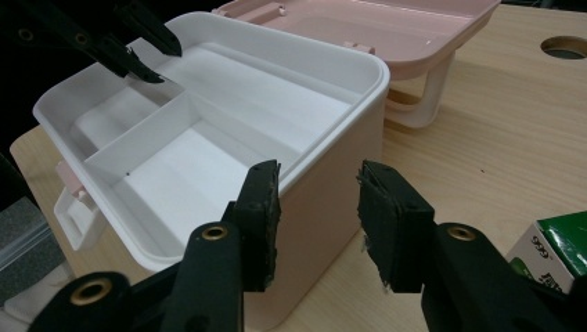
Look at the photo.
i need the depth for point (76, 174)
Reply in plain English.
That's 162 millimeters.
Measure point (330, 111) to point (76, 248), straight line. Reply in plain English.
Approximately 166 millimeters.
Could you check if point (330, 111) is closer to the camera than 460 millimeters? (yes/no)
Yes
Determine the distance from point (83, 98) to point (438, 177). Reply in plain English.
approx 306 millimeters
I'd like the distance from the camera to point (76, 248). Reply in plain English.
I'd estimate 166 millimeters.
